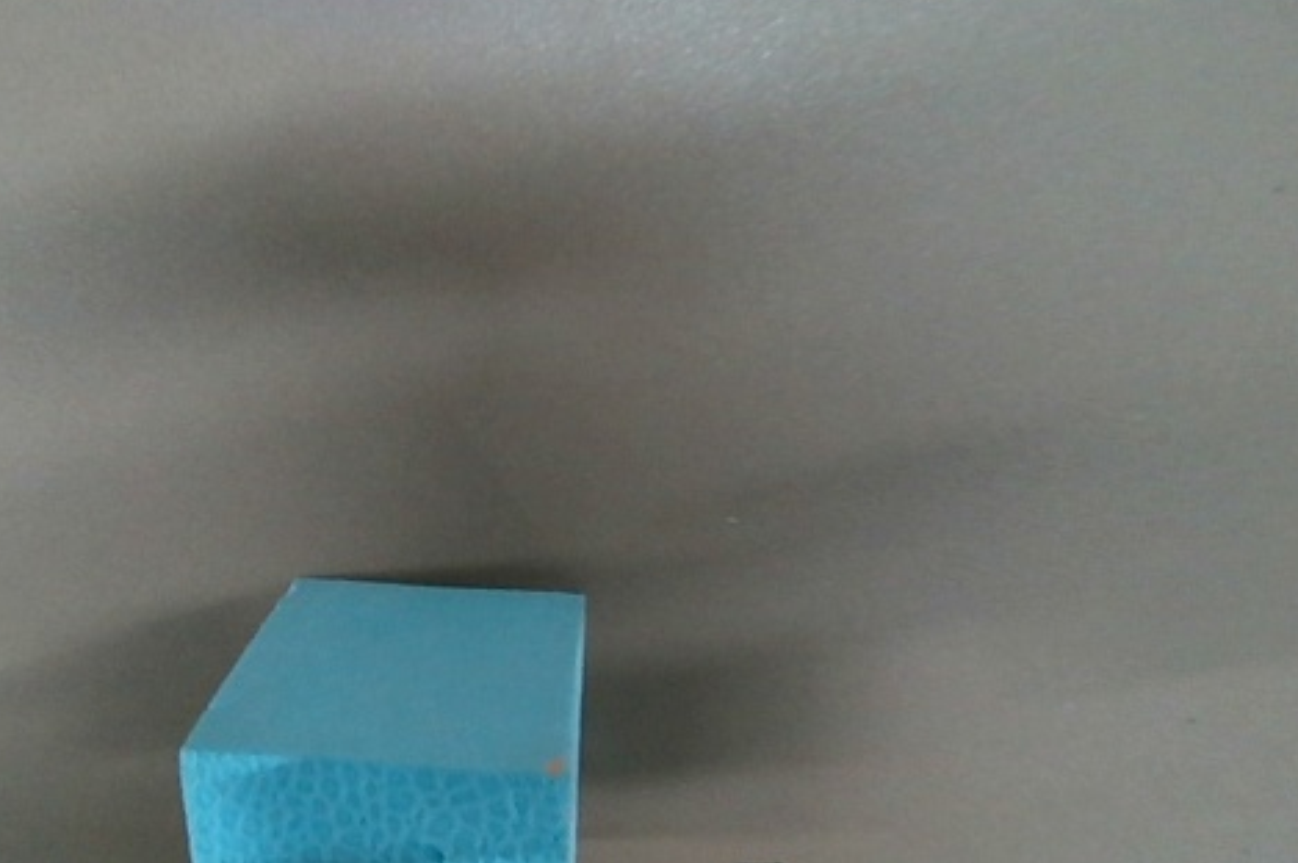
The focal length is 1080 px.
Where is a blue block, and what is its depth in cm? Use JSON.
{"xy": [380, 773], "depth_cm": 15.9}
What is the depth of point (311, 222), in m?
0.188
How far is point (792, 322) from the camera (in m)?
0.186
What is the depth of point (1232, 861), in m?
0.212
